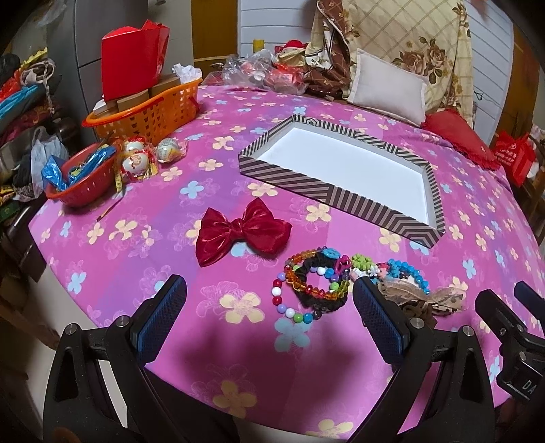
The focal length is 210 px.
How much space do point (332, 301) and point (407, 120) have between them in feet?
3.177

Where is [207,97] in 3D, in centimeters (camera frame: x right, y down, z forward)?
(-21.4, -43.0, 60.7)

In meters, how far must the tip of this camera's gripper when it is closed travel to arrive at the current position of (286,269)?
0.080

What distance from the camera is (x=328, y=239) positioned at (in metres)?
0.252

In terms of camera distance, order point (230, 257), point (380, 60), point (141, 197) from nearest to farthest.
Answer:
point (230, 257) → point (141, 197) → point (380, 60)

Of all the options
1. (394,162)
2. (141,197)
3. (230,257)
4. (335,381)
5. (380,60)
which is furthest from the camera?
(380,60)

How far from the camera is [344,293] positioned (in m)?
0.192

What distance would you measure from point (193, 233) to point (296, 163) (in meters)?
0.213

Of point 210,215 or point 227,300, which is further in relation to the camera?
point 210,215

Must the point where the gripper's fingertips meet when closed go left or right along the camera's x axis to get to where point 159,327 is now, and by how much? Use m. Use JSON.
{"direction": "left", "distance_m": 0.048}

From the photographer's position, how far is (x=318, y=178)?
331 mm

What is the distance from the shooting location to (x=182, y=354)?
15.6cm

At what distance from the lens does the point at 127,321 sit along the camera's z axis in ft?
0.214

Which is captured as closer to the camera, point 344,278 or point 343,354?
point 343,354

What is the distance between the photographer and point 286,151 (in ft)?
1.257

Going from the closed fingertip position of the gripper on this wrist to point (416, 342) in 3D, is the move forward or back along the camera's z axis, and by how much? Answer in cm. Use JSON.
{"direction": "back", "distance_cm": 7.7}

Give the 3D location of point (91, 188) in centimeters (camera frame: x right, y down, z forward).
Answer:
(-30.1, -5.9, 25.7)

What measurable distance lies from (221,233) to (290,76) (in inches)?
34.95

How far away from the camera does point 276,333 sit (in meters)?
0.177

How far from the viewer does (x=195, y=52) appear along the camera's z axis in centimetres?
99.8

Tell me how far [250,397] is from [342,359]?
91 mm

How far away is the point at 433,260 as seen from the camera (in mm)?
228

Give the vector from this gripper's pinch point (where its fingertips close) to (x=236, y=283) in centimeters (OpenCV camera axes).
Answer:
(-3.4, 2.8, 8.0)

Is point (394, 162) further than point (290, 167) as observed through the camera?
Yes

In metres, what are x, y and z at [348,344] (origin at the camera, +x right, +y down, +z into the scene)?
(0.075, 0.116, 0.167)

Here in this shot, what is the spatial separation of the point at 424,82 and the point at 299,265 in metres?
1.242

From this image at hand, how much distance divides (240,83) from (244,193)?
0.696 metres
